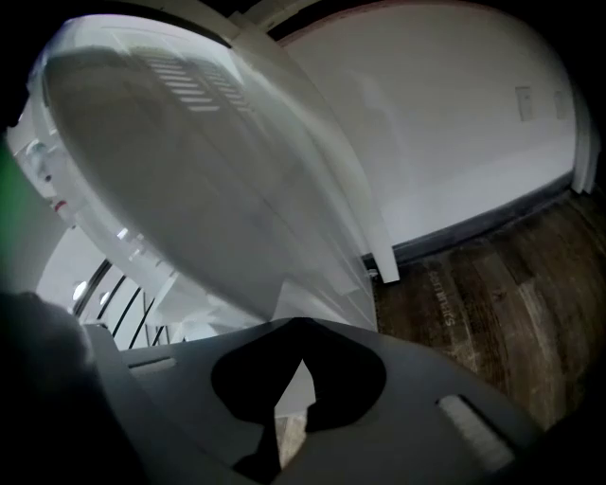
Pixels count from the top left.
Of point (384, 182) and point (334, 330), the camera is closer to point (334, 330).
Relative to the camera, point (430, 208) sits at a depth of 11.4 inches.
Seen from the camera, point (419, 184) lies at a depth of 10.2 inches.
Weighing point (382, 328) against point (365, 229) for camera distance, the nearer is point (365, 229).
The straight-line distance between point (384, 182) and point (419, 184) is 3.5 inches.
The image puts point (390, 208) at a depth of 12.4 inches.
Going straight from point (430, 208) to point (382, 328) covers 13.9 inches.
